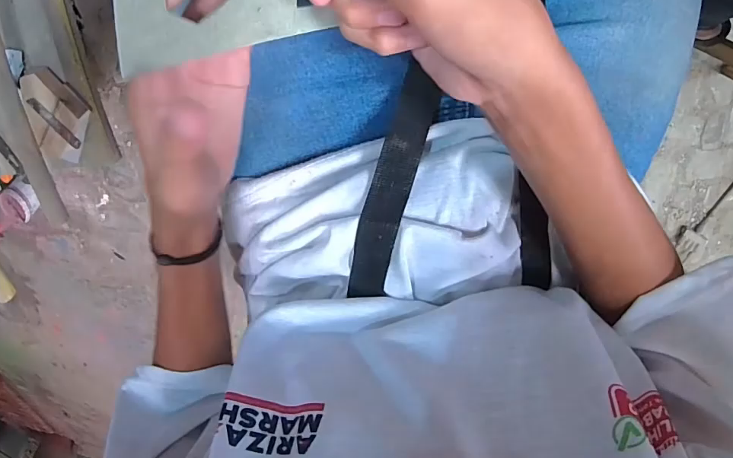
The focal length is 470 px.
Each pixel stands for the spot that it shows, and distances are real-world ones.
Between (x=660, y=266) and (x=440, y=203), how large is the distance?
143mm

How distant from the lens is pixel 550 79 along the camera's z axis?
0.164 metres

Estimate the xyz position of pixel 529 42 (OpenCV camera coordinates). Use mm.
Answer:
(60, -66, 154)

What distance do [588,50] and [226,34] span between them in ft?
0.807

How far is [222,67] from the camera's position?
21.4 cm

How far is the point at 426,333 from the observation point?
264 millimetres

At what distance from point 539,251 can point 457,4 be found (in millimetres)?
199

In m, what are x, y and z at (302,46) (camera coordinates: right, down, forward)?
(-0.041, -0.113, 0.276)

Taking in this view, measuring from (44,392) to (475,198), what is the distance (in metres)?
2.623

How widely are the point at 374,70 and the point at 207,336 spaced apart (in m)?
0.209

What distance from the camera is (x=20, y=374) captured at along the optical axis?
1934 mm

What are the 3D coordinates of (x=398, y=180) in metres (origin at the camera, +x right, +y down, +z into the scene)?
(0.019, -0.028, 0.277)

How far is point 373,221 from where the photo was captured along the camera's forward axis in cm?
27.9

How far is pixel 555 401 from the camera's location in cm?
21.0

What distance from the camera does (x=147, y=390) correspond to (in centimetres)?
30.4

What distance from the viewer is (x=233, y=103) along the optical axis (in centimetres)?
23.4

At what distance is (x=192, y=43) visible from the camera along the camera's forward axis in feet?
0.561
